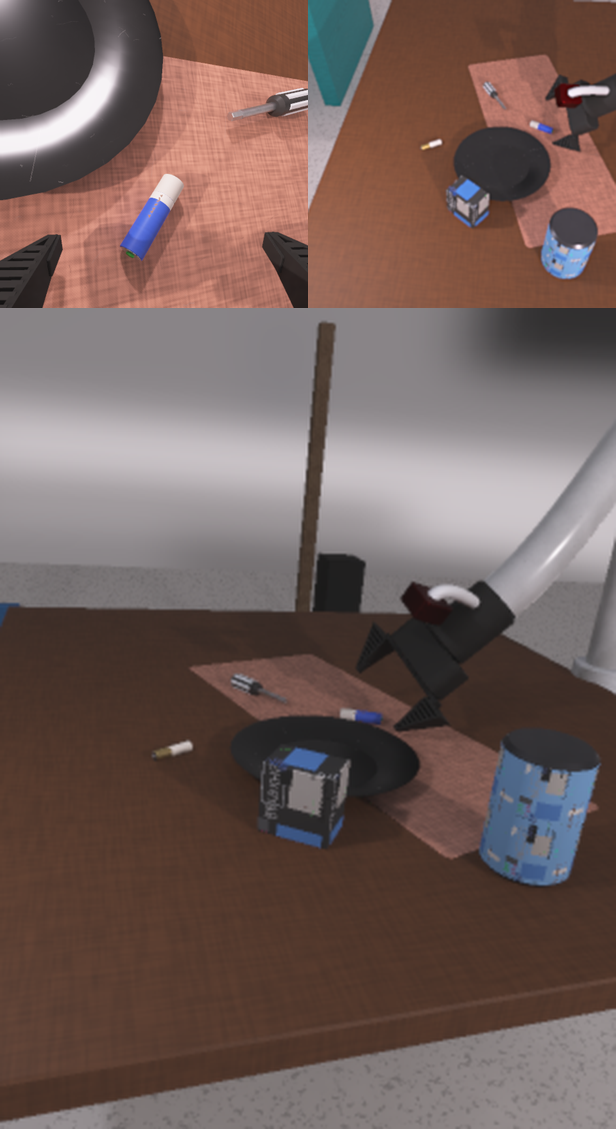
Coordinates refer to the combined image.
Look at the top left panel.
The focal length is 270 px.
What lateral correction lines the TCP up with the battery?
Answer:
Left by 4 millimeters
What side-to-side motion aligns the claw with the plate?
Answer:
Left by 66 millimeters
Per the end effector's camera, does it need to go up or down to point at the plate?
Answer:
Up
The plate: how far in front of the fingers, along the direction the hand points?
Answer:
About 50 millimeters
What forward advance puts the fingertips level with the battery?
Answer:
About 21 millimeters
